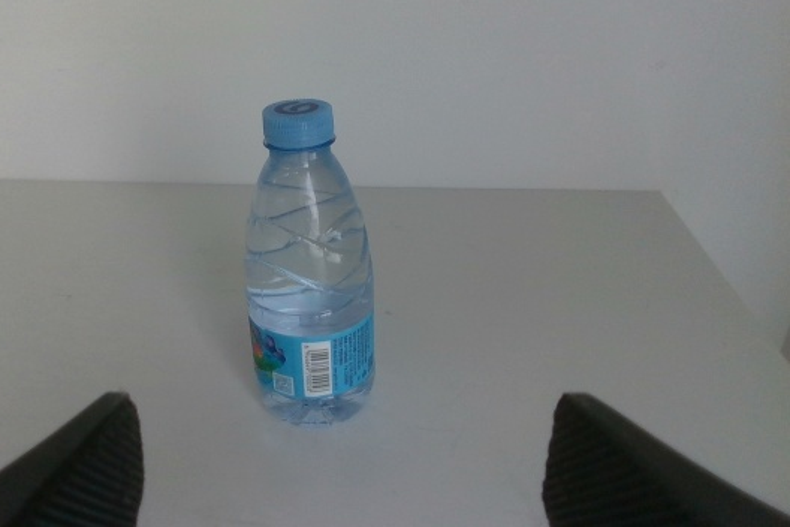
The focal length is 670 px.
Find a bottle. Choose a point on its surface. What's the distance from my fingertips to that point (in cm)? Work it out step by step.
Where the fingertips would meet: pixel (343, 443), depth: about 11.9 cm
Bottle: pixel (308, 279), depth: about 31.8 cm
Ahead = object depth - fingertip depth = 31.8 - 11.9 = 19.9 cm
Right of the fingertips: about -0.4 cm
Down from the fingertips: about -2.4 cm
Total distance = sqrt(ahead^2 + right^2 + down^2) = sqrt(19.9^2 + (-0.4)^2 + (-2.4)^2) = 20.0 cm
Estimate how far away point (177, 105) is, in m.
0.63
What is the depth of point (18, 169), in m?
0.68
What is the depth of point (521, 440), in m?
0.34
